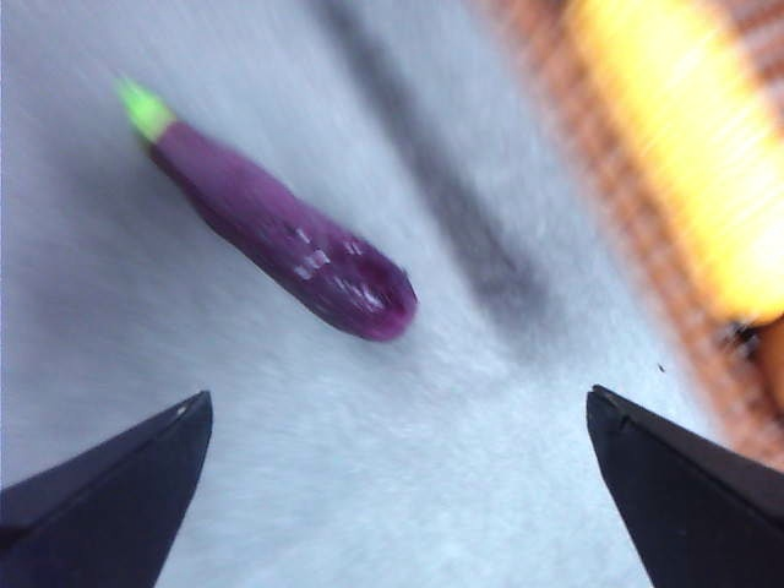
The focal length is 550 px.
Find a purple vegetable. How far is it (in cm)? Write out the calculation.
Position in the image: (331, 268)
Opposite edges: (149, 144), (407, 324)
Size in the image = √((407 − 149)² + (324 − 144)²) = 315 px
Physical size ≈ 15.1 cm
Depth = focal length × physical size ÷ size in the image = 550 × 15.1 ÷ 315 = 26.4 cm
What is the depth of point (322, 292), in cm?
25.0
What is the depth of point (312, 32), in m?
0.333
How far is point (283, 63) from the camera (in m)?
0.321
